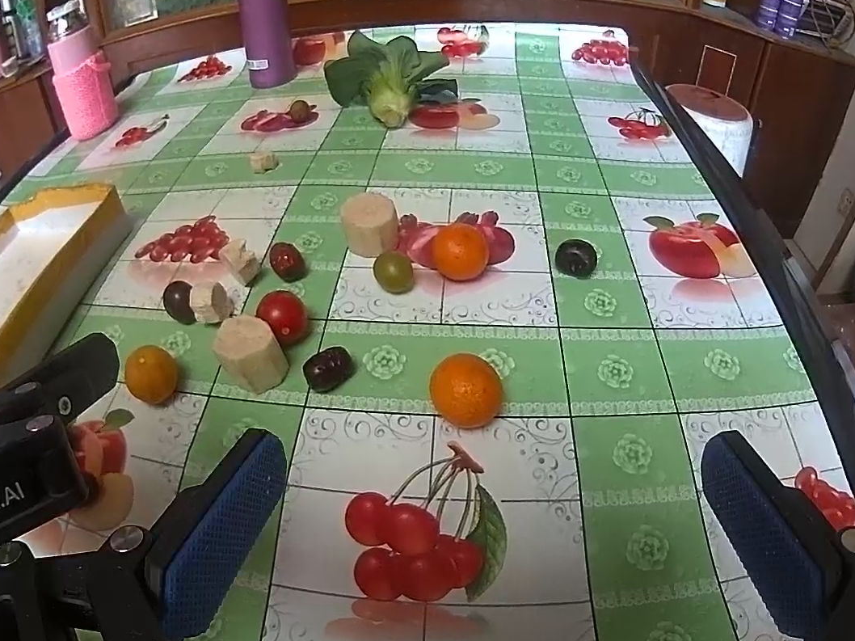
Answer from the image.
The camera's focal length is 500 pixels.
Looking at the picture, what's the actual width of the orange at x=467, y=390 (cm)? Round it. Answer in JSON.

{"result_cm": 3}

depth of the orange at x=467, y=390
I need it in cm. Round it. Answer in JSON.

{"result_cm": 22}

